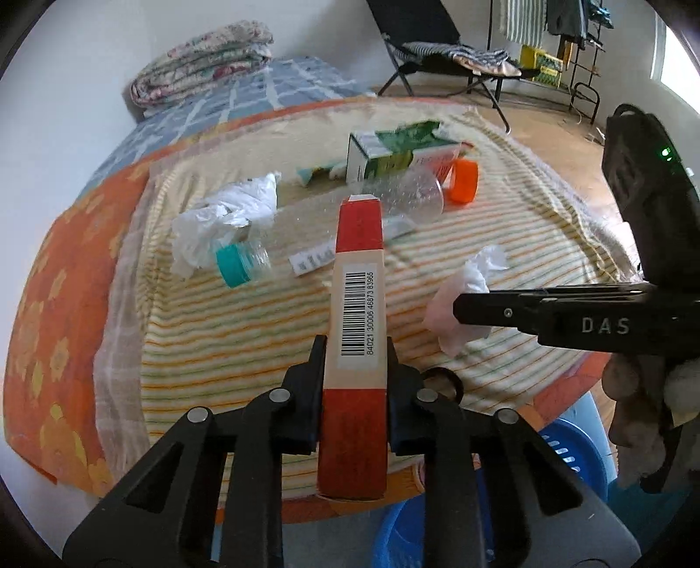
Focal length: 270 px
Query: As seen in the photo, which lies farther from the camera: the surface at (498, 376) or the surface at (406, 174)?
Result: the surface at (406, 174)
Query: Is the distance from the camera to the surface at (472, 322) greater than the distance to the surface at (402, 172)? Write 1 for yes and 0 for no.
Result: 0
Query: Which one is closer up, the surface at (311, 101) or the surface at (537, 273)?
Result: the surface at (537, 273)
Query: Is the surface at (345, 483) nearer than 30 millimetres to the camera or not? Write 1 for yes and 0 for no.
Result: 0
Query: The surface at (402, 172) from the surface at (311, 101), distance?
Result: 501 millimetres
